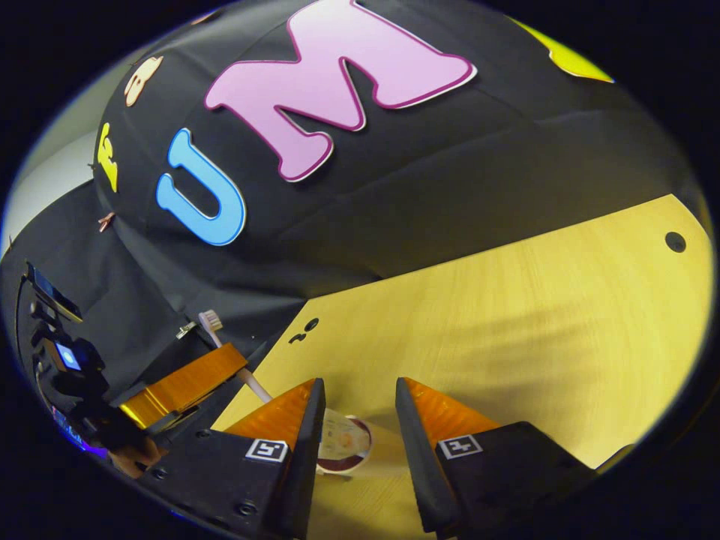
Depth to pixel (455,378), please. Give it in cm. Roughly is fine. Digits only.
25
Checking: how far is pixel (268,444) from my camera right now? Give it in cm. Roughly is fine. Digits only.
6
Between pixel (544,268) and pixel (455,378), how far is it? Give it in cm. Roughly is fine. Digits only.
22
